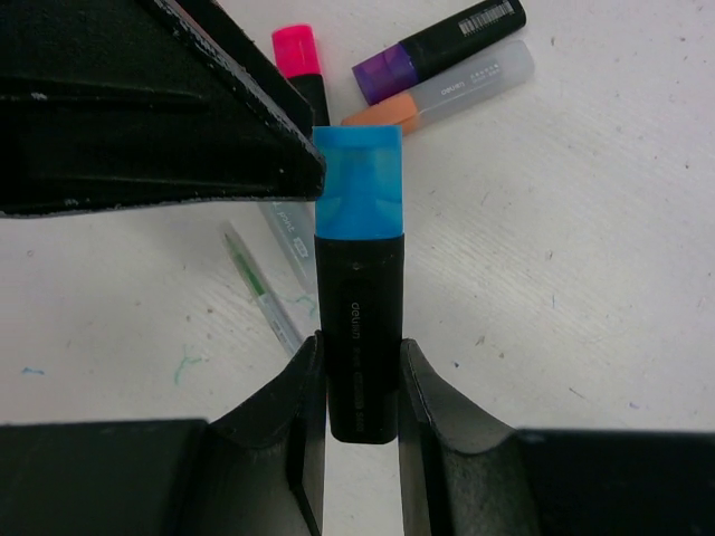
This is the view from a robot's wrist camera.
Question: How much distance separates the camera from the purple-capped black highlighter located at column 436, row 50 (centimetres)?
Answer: 25.5 centimetres.

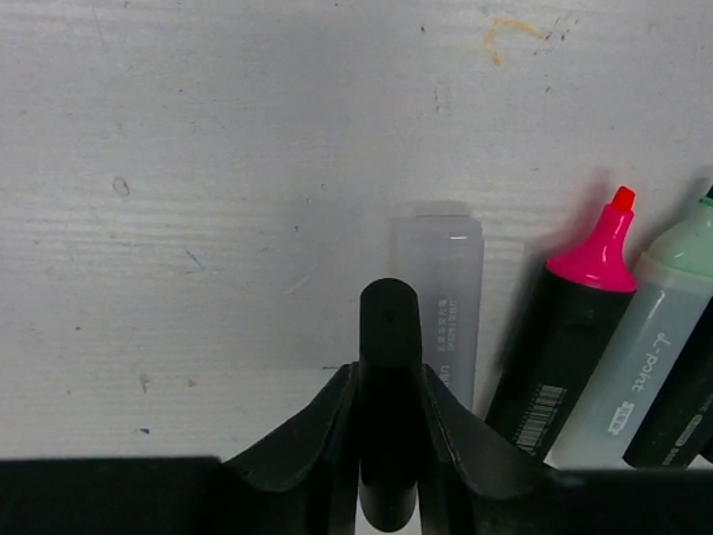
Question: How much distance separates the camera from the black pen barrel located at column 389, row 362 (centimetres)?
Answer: 11.5 centimetres.

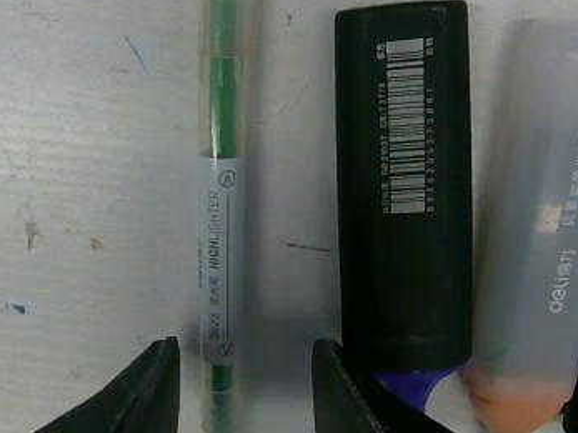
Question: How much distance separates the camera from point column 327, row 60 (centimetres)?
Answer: 13.1 centimetres.

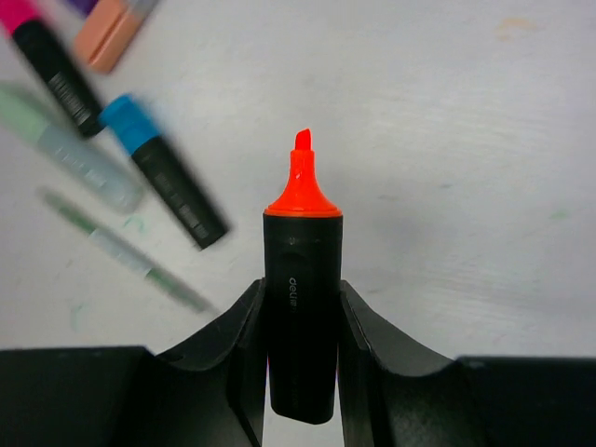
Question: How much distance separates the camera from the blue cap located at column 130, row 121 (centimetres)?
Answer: 21.9 centimetres.

